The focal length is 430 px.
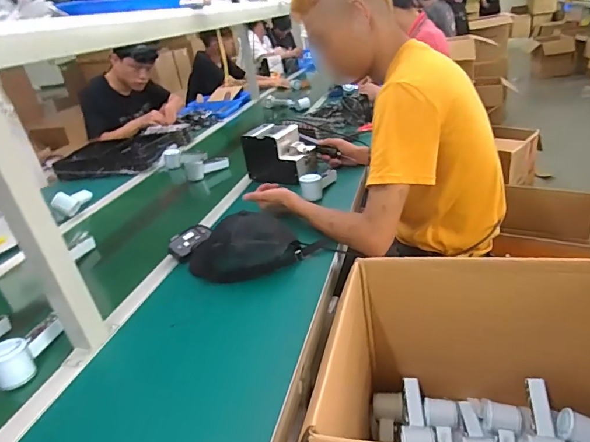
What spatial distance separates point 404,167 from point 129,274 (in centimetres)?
77.6

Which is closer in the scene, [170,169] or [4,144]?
[4,144]

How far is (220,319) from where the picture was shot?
2.625 ft

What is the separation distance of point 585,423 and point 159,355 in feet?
2.436

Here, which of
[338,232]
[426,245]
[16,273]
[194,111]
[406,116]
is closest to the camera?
[406,116]

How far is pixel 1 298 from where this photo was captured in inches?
43.99

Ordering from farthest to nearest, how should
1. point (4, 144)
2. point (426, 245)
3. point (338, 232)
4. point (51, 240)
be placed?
point (426, 245) → point (338, 232) → point (51, 240) → point (4, 144)

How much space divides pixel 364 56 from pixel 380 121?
0.192 m

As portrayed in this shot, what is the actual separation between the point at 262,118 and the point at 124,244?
1.325 metres

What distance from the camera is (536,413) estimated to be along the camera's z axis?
0.742m

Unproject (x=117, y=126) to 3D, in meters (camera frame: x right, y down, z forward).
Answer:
(-0.848, -0.455, 2.097)

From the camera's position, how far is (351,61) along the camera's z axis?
90.9 cm

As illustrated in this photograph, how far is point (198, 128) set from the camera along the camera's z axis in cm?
202.5

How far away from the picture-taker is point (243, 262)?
2.787 ft

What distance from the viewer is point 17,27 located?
2.285 ft

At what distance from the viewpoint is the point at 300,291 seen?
0.854m

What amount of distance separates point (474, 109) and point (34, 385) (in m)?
0.925

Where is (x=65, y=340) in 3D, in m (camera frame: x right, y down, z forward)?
(-0.400, 0.209, 0.773)

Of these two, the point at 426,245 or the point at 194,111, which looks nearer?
the point at 426,245

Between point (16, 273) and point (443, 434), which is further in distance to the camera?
point (16, 273)

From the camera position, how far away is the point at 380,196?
81.9 centimetres

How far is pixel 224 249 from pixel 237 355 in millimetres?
201

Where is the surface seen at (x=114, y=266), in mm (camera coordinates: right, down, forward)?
(-462, 116, 1128)
